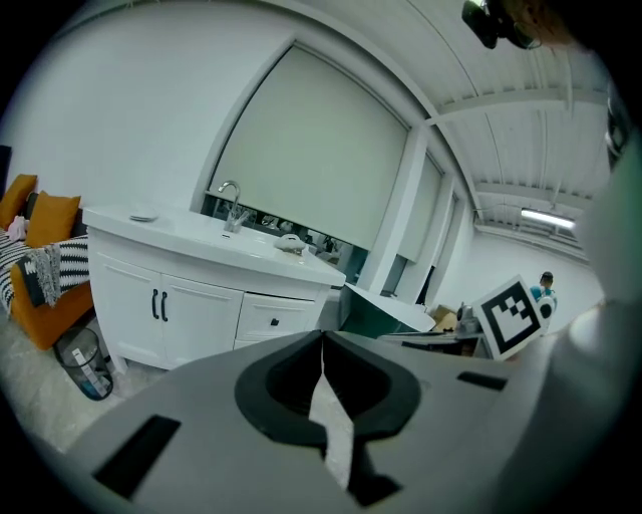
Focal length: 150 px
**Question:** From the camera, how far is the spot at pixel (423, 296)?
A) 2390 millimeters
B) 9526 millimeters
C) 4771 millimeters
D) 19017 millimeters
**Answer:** A)

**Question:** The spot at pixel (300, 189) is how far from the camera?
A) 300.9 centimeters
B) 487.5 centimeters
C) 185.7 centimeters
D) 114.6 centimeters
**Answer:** D)

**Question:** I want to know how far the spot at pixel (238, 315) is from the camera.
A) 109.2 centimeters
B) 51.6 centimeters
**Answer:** B)

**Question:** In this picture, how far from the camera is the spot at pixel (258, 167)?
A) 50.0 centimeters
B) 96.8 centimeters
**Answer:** B)

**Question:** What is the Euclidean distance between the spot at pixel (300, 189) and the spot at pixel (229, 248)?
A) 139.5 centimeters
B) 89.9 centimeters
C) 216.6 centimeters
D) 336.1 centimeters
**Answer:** B)

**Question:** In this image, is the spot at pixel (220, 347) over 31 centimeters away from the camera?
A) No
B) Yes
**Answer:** B)

